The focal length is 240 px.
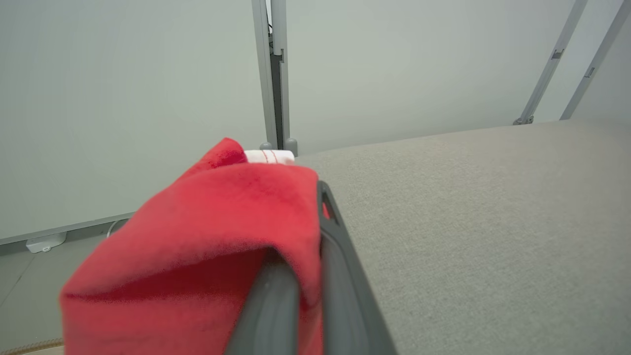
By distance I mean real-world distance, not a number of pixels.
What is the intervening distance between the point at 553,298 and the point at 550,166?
29.6 centimetres

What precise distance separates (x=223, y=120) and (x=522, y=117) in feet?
3.966

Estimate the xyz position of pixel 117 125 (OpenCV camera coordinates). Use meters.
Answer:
(-0.481, -0.122, 0.575)

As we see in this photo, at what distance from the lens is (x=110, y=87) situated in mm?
528

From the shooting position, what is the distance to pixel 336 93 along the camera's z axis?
0.720 m

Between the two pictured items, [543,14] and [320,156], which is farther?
[543,14]

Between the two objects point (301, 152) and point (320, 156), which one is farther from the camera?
point (301, 152)

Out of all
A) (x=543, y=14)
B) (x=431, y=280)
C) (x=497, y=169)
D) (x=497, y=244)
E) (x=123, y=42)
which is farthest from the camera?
(x=543, y=14)

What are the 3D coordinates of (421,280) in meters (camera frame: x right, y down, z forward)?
(0.112, 0.109, 0.247)

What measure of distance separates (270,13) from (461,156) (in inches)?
20.68

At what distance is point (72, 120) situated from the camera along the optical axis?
53.6cm

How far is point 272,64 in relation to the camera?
0.623 metres

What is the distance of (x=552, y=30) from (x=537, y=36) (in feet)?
0.242

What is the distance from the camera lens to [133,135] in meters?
0.600

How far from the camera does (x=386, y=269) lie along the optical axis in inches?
10.16

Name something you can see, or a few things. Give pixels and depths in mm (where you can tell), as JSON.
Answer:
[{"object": "grey seat", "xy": [468, 222], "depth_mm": 308}, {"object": "red garment", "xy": [197, 236]}]

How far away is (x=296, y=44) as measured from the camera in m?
0.608

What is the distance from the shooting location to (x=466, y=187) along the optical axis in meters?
0.363
